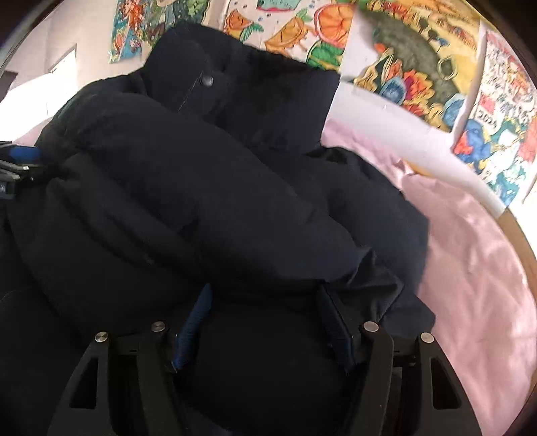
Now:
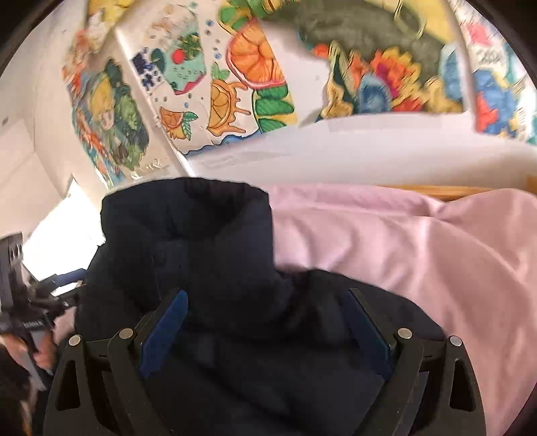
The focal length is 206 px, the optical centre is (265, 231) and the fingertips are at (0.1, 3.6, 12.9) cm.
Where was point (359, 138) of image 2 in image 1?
[368, 107]
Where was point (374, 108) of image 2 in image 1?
[390, 97]
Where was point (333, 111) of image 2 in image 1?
[362, 83]
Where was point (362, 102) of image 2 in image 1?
[385, 89]
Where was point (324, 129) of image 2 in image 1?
[348, 89]
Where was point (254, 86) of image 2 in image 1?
[322, 37]
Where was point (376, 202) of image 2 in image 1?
[369, 145]
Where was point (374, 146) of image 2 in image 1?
[377, 118]
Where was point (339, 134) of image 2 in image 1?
[357, 98]
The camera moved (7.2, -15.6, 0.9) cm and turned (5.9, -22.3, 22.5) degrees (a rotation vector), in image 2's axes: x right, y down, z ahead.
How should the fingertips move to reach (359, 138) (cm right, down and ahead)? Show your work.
In image 1: (368, 107)
Lens distortion: too large to triangulate
Estimated depth ~ 23.2 cm
Right of the camera ~ 12.5 cm
Down from the camera ~ -12.4 cm
Offset = (right, down, depth) - fingertips = (12.5, -12.4, 23.2) - (0.1, 3.6, 12.9) = (12.4, -16.0, 10.3) cm
Between the fingers? no
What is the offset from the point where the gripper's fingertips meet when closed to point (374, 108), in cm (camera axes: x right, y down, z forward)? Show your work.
In image 1: (390, 97)
Lens distortion: too large to triangulate
Estimated depth ~ 19.6 cm
Right of the camera ~ 13.5 cm
Down from the camera ~ -15.2 cm
Offset = (right, down, depth) - fingertips = (13.5, -15.2, 19.6) - (0.1, 3.6, 12.9) = (13.4, -18.8, 6.7) cm
Between the fingers? no
